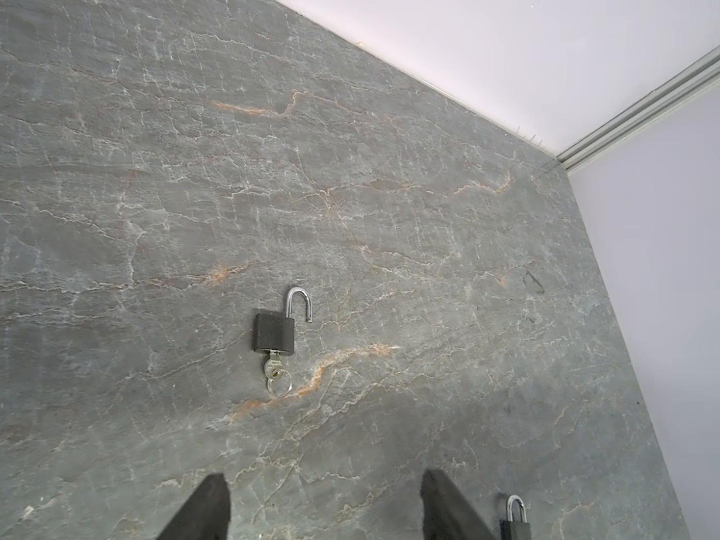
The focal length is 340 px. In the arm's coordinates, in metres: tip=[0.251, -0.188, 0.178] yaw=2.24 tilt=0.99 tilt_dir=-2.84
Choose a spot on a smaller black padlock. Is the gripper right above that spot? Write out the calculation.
Smaller black padlock: at (514, 531)
Spot straight below the gripper: (192, 479)
Gap right in the picture ≈ 0.299 m
Gap up in the picture ≈ -0.047 m
Picture right, in the arm's axes = (cos(yaw), sin(yaw)) = (cos(2.24), sin(2.24)) = (-0.620, 0.784)
Picture up, in the arm's axes = (-sin(yaw), cos(yaw)) = (-0.784, -0.620)
Move = gap right × picture right + gap up × picture up = 0.299 × (-0.620, 0.784) + (-0.047) × (-0.784, -0.620) = (-0.149, 0.264) m
New position = tip + move = (0.251, -0.188) + (-0.149, 0.264) = (0.102, 0.076) m
Length of the move = √((-0.149)² + 0.264²) = 0.303 m
Lined up (within 0.02 m)? 0.303 ≥ 0.02, so no
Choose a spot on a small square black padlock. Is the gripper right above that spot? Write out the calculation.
Small square black padlock: at (273, 327)
Spot straight below the gripper: (192, 479)
Gap right in the picture ≈ 0.046 m
Gap up in the picture ≈ 0.103 m
Picture right, in the arm's axes = (cos(yaw), sin(yaw)) = (cos(2.24), sin(2.24)) = (-0.620, 0.784)
Picture up, in the arm's axes = (-sin(yaw), cos(yaw)) = (-0.784, -0.620)
Move = gap right × picture right + gap up × picture up = 0.046 × (-0.620, 0.784) + 0.103 × (-0.784, -0.620) = (-0.109, -0.028) m
New position = tip + move = (0.251, -0.188) + (-0.109, -0.028) = (0.142, -0.216) m
Length of the move = √((-0.109)² + (-0.028)²) = 0.113 m
Lined up (within 0.02 m)? 0.113 ≥ 0.02, so no
